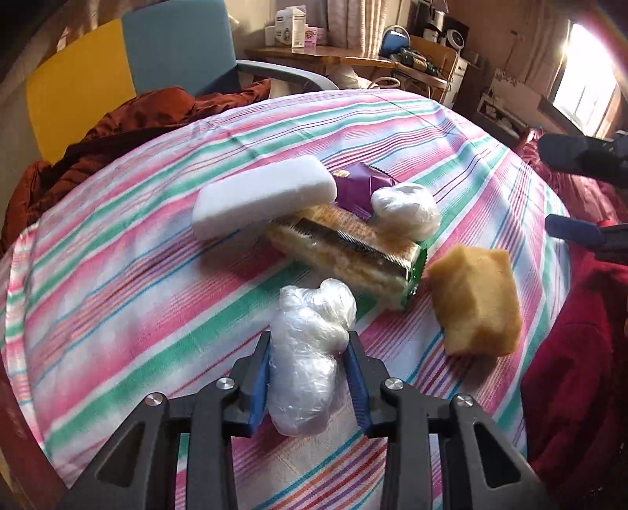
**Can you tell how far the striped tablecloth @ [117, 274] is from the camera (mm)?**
Approximately 140 millimeters.

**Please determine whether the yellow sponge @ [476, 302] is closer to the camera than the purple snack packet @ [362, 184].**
Yes.

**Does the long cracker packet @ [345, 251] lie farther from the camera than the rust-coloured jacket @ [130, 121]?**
No.

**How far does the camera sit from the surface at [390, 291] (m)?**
Approximately 0.133 meters.

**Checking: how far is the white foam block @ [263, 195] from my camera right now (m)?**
Approximately 0.141 meters.

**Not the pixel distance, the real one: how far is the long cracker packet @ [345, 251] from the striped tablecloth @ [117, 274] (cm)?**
Approximately 16.6 centimeters.

